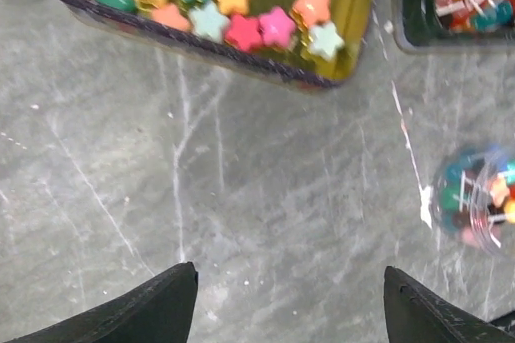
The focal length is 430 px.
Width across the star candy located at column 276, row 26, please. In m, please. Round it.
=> approx. 0.02 metres
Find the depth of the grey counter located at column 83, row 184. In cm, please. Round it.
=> approx. 27 centimetres
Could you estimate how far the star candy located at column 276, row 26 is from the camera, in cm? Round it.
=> approx. 27 centimetres
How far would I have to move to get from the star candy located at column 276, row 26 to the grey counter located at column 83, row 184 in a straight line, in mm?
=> approx. 158 millimetres
